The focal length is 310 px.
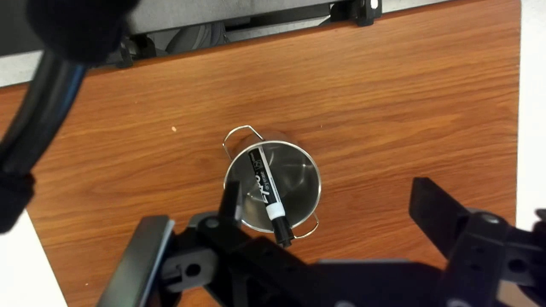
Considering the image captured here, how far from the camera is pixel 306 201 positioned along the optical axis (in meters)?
0.336

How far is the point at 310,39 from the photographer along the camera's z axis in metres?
0.339

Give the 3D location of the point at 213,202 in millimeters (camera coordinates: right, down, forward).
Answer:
(-72, 58, 376)

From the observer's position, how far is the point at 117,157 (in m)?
0.354

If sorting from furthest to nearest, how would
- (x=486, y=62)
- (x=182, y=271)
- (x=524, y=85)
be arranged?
1. (x=524, y=85)
2. (x=486, y=62)
3. (x=182, y=271)

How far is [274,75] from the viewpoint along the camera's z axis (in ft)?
1.135

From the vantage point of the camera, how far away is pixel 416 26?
34.3cm

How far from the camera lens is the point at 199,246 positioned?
0.363 feet

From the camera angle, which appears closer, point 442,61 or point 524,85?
point 442,61

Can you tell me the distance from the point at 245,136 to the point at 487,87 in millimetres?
288

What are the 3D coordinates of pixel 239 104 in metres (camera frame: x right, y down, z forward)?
(-0.039, -0.056, 0.350)

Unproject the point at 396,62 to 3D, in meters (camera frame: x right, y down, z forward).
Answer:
(0.138, -0.104, 0.352)

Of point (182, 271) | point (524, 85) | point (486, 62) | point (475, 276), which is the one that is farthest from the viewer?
point (524, 85)

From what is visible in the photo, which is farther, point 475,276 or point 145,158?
point 145,158

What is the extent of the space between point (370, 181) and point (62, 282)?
1.309ft

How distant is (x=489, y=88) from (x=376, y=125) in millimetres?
137

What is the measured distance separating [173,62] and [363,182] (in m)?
0.260

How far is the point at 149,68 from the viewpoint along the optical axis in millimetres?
335

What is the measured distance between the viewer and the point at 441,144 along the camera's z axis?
38.0cm

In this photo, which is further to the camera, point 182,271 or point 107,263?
point 107,263

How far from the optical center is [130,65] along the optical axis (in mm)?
335

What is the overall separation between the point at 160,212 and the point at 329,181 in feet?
0.676

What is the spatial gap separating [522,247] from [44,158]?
16.38 inches
